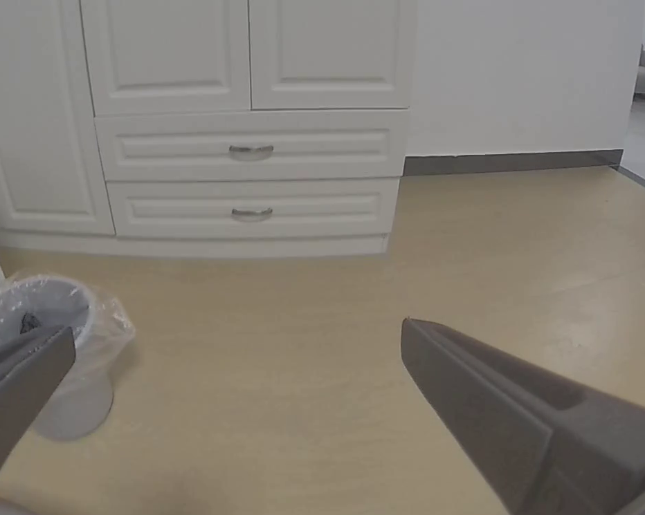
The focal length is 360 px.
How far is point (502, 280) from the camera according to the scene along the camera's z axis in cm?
105.9

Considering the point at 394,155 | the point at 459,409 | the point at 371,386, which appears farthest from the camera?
the point at 394,155

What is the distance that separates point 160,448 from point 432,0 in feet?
5.294

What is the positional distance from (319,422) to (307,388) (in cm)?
7.8

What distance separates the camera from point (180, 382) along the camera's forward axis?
0.707 m

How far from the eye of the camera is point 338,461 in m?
0.630

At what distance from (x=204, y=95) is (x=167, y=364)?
2.021ft

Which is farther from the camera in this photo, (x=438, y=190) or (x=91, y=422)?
(x=438, y=190)

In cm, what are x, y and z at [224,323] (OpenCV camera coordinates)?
(-22.5, 16.4, 85.6)

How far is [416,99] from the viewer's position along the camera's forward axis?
140.6cm

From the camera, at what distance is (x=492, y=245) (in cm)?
120.8

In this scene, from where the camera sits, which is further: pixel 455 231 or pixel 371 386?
pixel 455 231

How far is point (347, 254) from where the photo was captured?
1.106 metres

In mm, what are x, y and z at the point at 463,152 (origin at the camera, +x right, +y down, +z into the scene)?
(663, -447, 1610)

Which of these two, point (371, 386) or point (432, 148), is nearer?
point (371, 386)

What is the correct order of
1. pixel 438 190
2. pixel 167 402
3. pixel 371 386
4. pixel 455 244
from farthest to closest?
pixel 438 190 > pixel 455 244 > pixel 371 386 > pixel 167 402

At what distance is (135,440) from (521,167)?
1.899 meters

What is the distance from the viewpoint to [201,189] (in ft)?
2.919

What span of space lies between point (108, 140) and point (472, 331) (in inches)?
40.00

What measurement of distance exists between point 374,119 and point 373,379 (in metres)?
0.589

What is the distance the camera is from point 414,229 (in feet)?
4.156

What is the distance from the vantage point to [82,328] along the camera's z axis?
490mm

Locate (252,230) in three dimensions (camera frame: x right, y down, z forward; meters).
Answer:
(-0.192, -0.072, 0.993)
